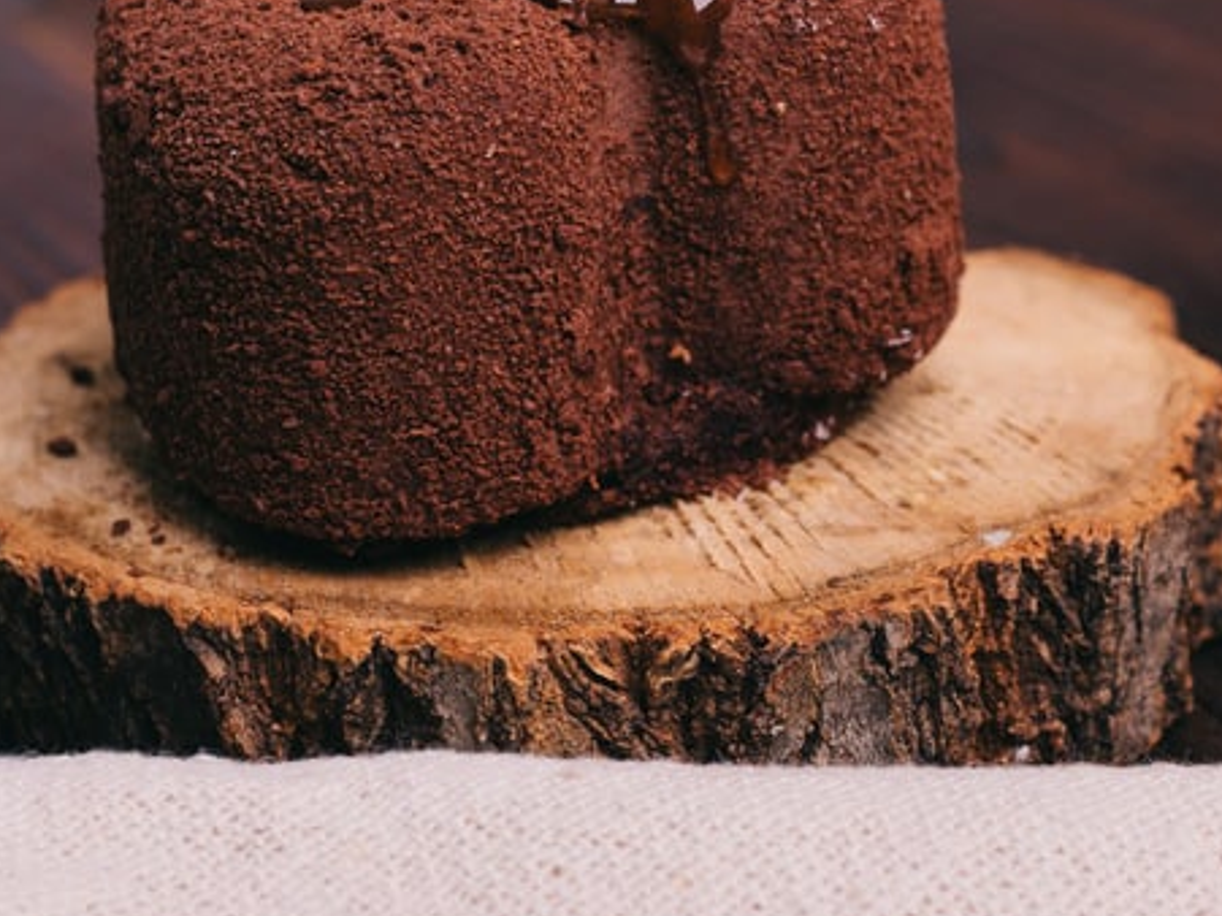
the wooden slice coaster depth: 344 mm.
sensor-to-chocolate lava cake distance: 338 mm.
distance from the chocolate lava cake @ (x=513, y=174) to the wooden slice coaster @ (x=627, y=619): 37 mm.
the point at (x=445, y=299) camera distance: 340 mm.
